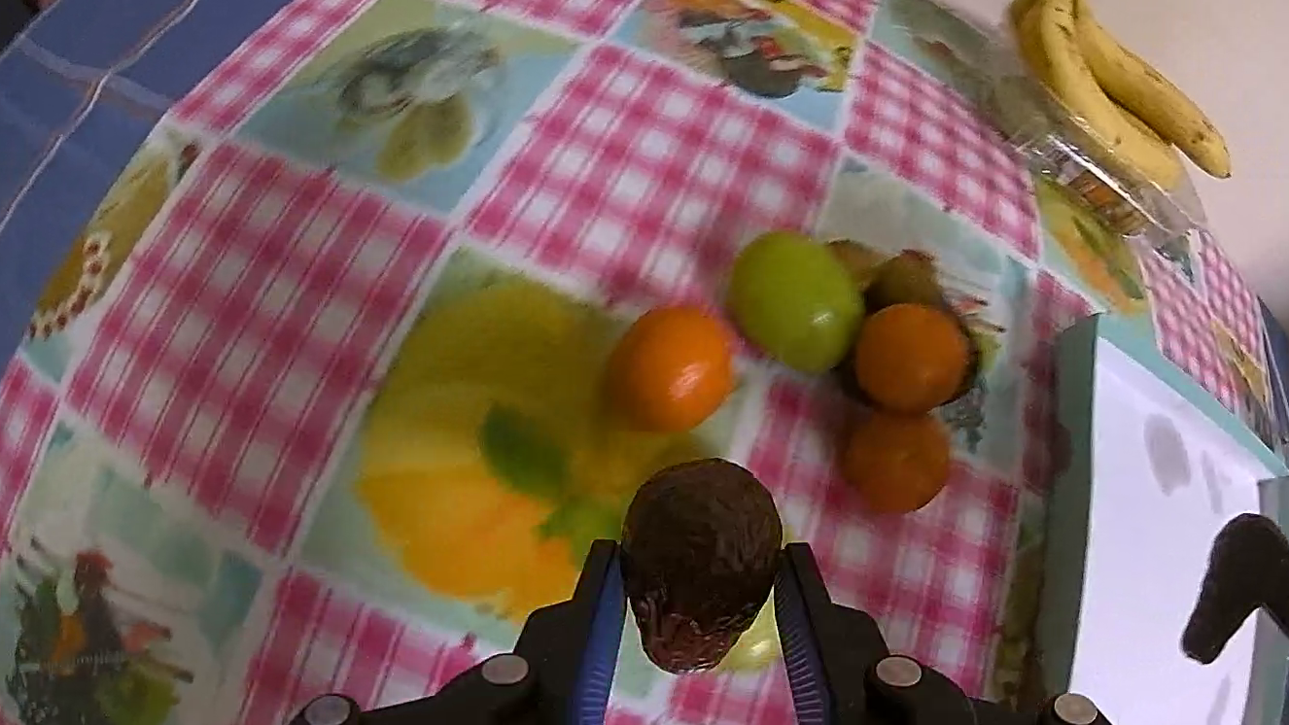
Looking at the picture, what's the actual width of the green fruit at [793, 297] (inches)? Maybe 1.8 in.
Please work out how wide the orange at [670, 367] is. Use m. Something like 0.036 m.
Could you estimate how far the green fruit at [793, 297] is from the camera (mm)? I'd say 189 mm.
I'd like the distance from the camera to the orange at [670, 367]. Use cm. 16.7 cm.
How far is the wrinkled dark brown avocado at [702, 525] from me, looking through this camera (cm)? It's about 10.3 cm away.
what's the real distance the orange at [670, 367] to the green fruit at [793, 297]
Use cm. It comes to 5.0 cm.
